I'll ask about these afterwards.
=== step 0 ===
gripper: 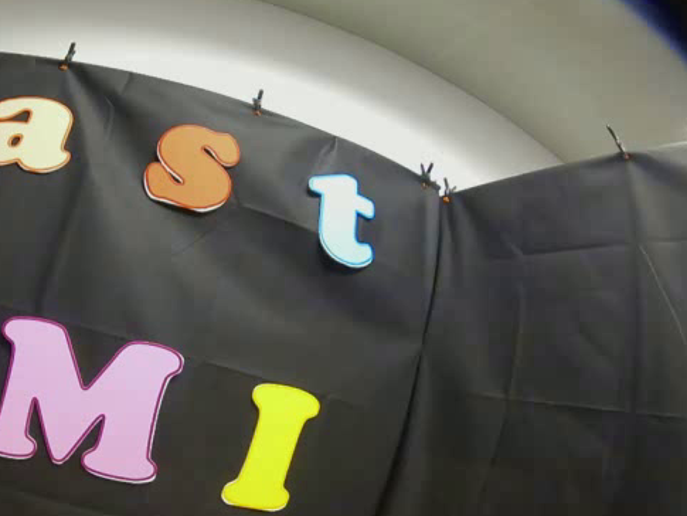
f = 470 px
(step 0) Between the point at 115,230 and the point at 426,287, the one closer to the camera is the point at 115,230.
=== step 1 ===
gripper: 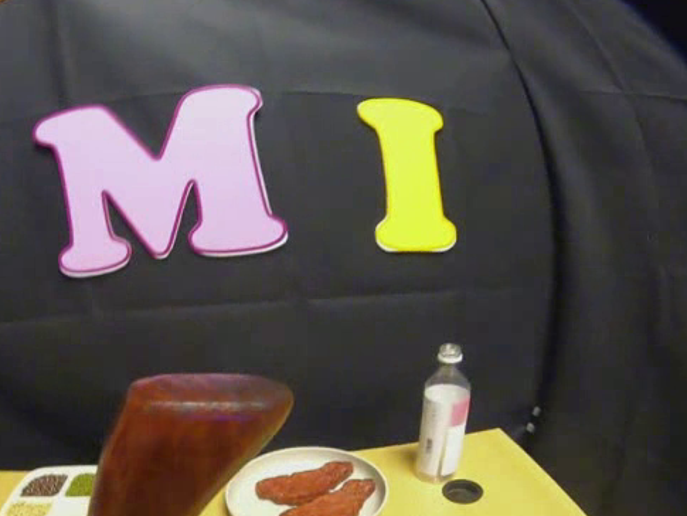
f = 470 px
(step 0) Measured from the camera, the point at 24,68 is 87.2 centimeters away.
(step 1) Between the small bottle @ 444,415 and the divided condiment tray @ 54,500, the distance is 53.8 centimeters.
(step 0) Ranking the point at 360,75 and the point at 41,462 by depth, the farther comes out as the point at 360,75.
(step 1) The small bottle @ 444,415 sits 54.0 centimeters from the camera.
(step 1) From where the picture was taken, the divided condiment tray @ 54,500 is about 42.5 centimeters away.
